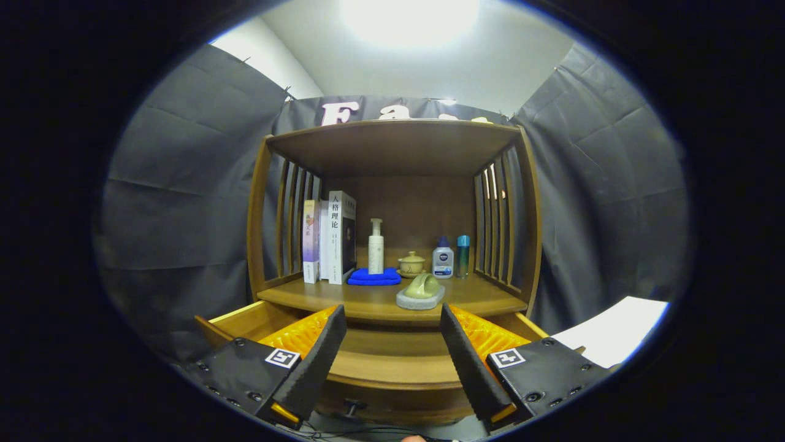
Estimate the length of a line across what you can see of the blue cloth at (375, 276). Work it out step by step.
Actual size ≈ 12.6 cm
Opposite edges: (350, 276), (400, 276)
Size in the image = 400 - 350 = 50 px
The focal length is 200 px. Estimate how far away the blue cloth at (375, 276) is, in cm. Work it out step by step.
Depth = focal length · actual size / size in the image = 200 · 12.6 / 50 = 50.4 cm
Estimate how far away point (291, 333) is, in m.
0.093
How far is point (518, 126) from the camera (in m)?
0.300
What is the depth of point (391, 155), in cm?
48.3
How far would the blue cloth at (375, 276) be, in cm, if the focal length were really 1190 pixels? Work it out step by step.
Depth = focal length · actual size / size in the image = 1190 · 12.6 / 50 = 299.9 cm
